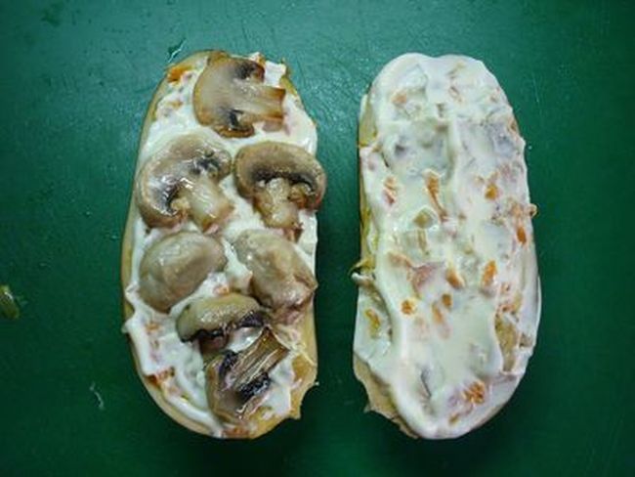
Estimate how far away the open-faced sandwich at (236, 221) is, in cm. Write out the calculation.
Endpoints: (231, 53), (212, 437)
Actual size ≈ 17.9 cm
Size in pixels = √((231 − 212)² + (437 − 53)²) = 384 px
Focal length ≈ 610 px
Depth = focal length × actual size / size in pixels = 610 × 17.9 / 384 = 28.4 cm
